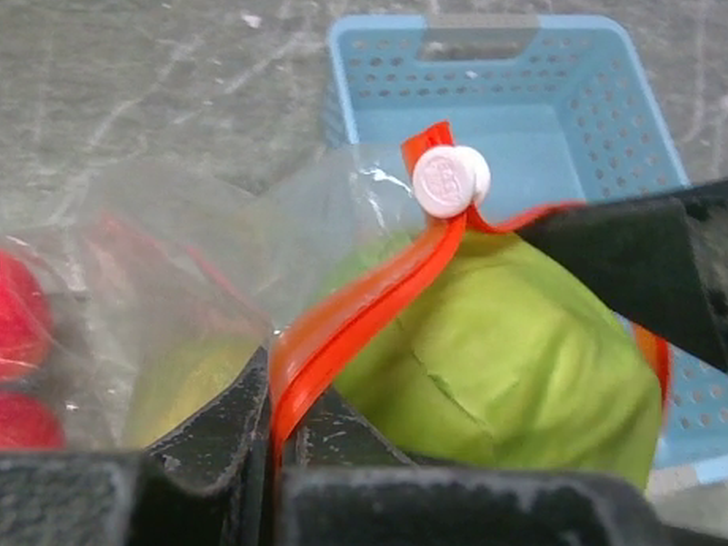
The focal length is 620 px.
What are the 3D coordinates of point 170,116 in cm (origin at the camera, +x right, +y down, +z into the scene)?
(-13.2, -10.7, 41.4)

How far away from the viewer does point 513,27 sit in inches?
16.02

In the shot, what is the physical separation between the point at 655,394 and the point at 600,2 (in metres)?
0.51

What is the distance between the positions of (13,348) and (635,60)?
41.4 centimetres

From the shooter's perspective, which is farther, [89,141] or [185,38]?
[185,38]

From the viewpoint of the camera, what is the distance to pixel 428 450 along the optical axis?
0.13 meters

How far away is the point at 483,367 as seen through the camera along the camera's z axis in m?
0.13

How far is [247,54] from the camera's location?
1.469 ft

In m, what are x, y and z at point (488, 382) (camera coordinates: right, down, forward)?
(0.025, 0.023, 0.130)

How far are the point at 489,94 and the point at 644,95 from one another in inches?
4.15

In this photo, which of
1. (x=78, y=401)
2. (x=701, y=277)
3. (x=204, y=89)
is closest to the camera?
(x=701, y=277)

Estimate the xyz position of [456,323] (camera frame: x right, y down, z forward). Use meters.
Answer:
(0.020, 0.011, 0.137)

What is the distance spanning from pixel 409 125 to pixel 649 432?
338 mm

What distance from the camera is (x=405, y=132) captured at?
1.486ft

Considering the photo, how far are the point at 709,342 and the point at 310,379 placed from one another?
0.12 m

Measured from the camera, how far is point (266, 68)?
447mm

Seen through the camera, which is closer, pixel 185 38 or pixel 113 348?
pixel 113 348

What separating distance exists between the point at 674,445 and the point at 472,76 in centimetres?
27.2

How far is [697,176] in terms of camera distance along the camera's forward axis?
51.4 cm

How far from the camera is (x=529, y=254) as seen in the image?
6.34 inches

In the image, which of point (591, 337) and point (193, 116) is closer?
point (591, 337)

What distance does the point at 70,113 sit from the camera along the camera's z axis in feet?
1.30

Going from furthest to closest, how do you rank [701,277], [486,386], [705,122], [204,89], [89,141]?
[705,122]
[204,89]
[89,141]
[701,277]
[486,386]
